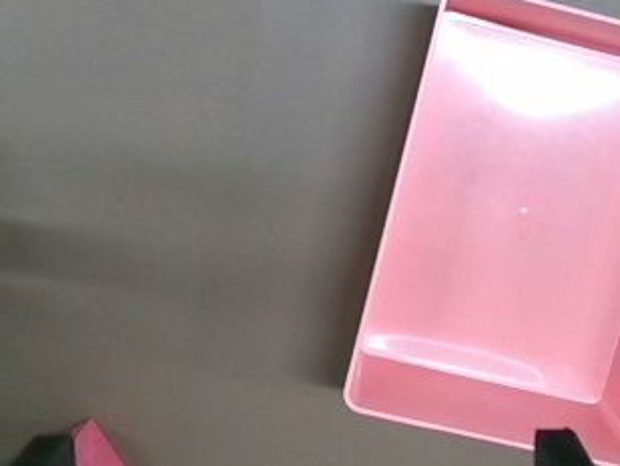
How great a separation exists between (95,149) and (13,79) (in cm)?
8.8

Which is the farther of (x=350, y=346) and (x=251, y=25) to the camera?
(x=350, y=346)

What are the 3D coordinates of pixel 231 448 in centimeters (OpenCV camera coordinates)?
(-6.7, 18.7, 70.3)

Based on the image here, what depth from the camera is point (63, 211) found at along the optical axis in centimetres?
66.7

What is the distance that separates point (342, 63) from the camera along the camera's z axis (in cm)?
63.1

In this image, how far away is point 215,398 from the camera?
0.694 m

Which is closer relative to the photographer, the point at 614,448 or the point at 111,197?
the point at 614,448

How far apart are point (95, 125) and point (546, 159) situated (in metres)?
0.378

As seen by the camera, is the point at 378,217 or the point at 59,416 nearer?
the point at 378,217

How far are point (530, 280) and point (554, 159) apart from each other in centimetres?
10.5

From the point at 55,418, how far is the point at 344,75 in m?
0.388

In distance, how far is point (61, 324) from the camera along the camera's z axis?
687 millimetres

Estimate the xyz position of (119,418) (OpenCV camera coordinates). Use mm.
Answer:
(-164, 159, 701)

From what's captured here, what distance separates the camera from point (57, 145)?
65.6 cm

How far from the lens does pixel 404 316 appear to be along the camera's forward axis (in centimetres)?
67.3

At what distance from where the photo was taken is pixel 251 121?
644mm

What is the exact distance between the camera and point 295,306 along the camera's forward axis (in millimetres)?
674

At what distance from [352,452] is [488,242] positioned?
22.0cm

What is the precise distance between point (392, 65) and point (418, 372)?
25.8 centimetres

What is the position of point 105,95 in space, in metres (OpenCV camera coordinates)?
(-0.169, -0.114, 0.646)

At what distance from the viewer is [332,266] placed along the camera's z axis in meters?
0.666
